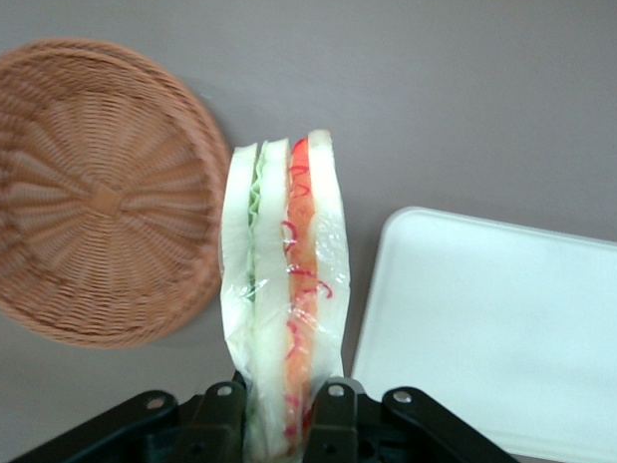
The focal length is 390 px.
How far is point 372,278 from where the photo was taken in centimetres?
42.8

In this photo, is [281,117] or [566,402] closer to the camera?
[281,117]

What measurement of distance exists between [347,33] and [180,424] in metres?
0.382

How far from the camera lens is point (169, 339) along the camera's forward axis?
446 millimetres

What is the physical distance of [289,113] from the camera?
39.9 cm

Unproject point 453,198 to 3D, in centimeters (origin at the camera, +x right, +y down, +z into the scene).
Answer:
(15.4, -3.6, 41.0)

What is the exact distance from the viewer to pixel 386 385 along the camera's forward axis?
448mm

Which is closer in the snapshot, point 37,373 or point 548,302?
point 548,302

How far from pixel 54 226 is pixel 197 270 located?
0.536 ft

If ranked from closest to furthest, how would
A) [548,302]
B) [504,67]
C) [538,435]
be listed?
[504,67] < [548,302] < [538,435]

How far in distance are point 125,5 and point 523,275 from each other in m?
0.501

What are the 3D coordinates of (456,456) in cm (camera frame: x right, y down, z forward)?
(3.4, 5.2, 8.7)

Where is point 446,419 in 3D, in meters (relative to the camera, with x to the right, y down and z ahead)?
(0.036, 0.049, 0.100)

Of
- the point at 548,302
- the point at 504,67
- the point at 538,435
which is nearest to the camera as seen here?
the point at 504,67

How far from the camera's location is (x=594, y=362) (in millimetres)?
436

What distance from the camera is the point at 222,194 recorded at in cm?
36.9

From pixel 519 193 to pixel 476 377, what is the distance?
215mm

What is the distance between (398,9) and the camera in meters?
0.379

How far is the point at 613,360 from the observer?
0.435 metres

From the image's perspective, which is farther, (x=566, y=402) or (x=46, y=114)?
(x=566, y=402)

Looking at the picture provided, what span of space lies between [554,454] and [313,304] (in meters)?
0.495

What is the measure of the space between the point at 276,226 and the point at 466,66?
334 mm

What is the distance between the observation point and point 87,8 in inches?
15.19
